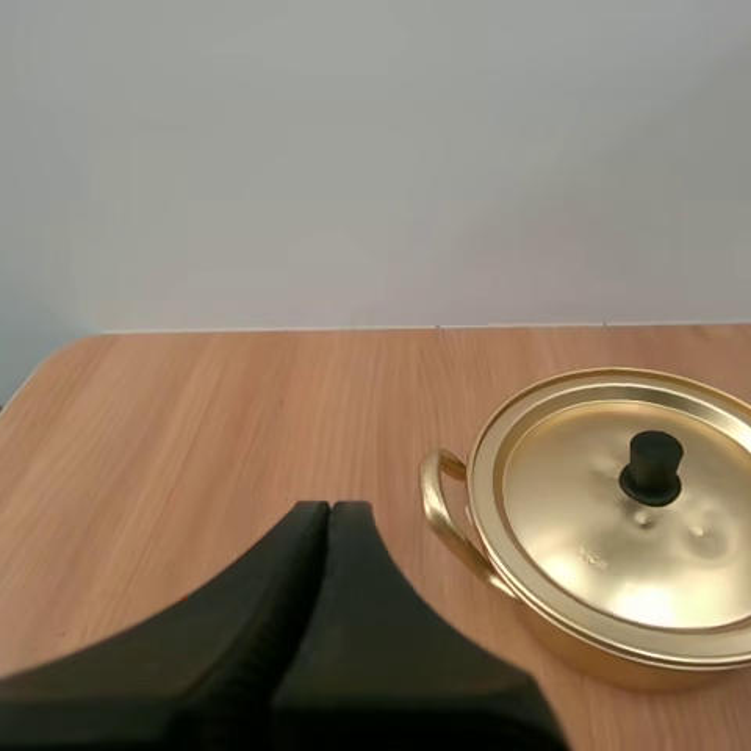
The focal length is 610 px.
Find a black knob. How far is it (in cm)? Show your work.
Position in the image: (650, 477)
Opposite edges: (648, 504), (654, 431)
Span in pixels = √((654 - 648)² + (504 - 431)²) = 73 px
True span ≈ 3.4 cm
Depth = focal length × true span / span in pixels = 610 × 3.4 / 73 = 28.4 cm
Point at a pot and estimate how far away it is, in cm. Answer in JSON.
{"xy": [667, 538], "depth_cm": 26.6}
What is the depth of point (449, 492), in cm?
36.3
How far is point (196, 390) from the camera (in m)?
0.477
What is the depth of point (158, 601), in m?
0.340
